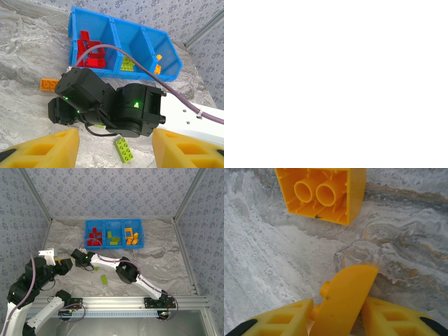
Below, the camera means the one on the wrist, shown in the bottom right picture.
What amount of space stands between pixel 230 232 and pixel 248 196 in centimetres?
4.5

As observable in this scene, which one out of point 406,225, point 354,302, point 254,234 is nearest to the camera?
point 354,302

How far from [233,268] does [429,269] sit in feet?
0.580

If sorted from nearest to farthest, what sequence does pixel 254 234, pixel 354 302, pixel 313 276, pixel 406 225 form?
pixel 354 302 → pixel 406 225 → pixel 313 276 → pixel 254 234

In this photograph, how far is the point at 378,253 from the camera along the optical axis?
92 millimetres

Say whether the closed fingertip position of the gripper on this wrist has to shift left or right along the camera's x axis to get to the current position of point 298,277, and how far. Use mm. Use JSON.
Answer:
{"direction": "left", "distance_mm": 33}

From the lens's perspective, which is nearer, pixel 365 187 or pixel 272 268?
pixel 365 187

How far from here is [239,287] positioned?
139 mm

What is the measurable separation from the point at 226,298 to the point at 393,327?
16.9cm

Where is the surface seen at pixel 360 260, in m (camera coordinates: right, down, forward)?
(0.017, 0.006, 0.096)

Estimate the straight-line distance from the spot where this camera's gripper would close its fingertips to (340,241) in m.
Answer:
0.044

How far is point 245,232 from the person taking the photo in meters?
0.137

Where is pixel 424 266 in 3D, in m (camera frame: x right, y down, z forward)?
(0.054, 0.009, 0.083)

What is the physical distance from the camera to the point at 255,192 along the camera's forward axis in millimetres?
133

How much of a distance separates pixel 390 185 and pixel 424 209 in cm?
2.7

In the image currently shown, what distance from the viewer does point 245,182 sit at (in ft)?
0.452

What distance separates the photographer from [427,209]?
3.24 inches

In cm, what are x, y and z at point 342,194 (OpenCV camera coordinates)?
(0.3, -3.3, 7.9)

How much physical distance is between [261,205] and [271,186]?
0.020 metres

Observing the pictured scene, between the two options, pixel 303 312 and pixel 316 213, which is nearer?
pixel 303 312

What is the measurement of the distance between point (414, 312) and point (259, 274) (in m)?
0.129

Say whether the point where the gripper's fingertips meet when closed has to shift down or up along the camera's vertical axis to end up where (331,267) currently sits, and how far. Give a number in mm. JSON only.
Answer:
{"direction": "up", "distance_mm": 24}

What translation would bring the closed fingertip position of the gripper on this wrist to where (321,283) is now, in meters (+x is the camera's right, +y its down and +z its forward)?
(-0.013, -0.011, 0.014)

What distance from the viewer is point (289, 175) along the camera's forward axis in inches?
3.34

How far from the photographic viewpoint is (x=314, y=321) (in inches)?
2.77

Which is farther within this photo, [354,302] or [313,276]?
[313,276]

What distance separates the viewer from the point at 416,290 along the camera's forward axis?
0.276ft
